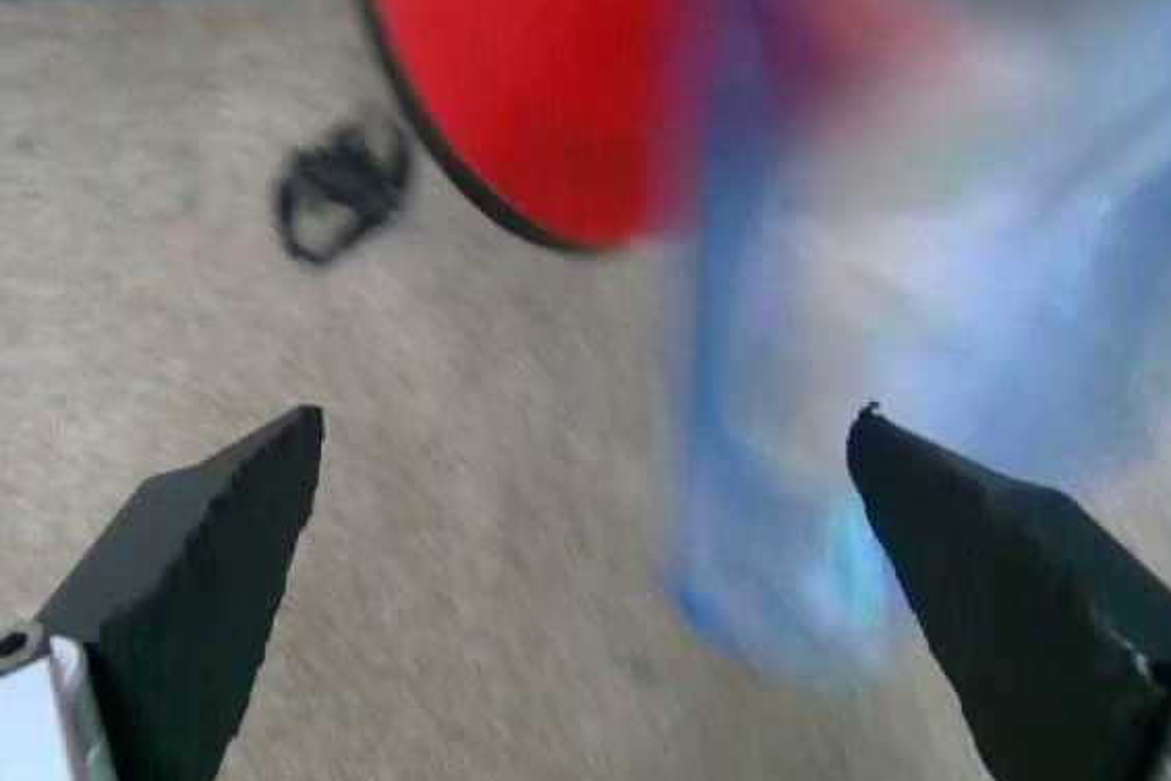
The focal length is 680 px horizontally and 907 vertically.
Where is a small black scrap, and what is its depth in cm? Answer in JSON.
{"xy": [338, 187], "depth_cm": 41.5}
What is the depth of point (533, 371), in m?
0.40
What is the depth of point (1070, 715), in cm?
7.9
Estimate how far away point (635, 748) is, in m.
0.34
